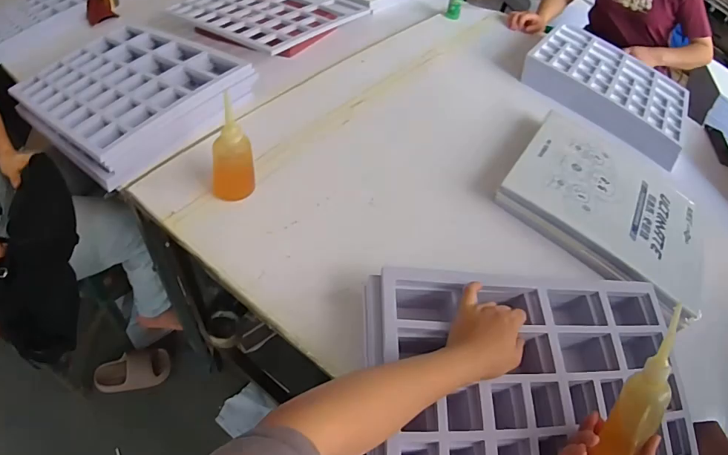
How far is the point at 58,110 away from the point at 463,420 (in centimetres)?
82.7

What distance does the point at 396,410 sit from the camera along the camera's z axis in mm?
358

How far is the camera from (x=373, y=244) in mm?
645

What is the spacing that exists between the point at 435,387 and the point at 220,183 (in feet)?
1.401

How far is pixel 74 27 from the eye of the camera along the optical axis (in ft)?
3.340

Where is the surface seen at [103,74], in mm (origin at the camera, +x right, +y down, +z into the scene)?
(-509, -317, 769)

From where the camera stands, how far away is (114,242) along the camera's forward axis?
2.747 feet

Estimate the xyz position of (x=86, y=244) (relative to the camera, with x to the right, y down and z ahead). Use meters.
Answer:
(-0.570, 0.031, 0.819)

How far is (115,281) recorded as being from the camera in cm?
117.5

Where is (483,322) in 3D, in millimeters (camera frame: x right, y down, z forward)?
(132, 102, 479)

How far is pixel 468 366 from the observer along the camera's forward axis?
0.442 metres

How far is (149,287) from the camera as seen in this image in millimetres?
982

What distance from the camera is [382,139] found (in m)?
0.808

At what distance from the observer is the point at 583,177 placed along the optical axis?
76.0 centimetres
